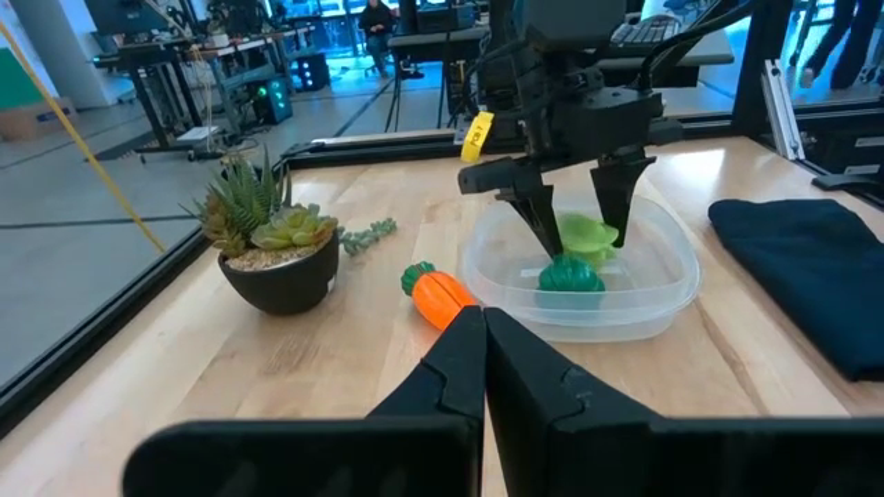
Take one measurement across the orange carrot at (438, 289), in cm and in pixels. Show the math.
Real size ~ 3.7 cm
Edge pixels: (419, 309), (452, 276)
Size in the image = sqrt((452 - 419)**2 + (309 - 276)**2) = 47 px
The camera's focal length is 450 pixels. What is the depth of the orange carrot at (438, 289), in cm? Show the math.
Distance from the camera = focal length * real size / size in the image = 450 * 3.7 / 47 = 35.4 cm
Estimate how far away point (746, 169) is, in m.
0.56
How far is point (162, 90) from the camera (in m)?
3.94
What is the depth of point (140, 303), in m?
0.43
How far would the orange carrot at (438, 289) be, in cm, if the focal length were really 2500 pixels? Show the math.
Distance from the camera = focal length * real size / size in the image = 2500 * 3.7 / 47 = 196.8 cm
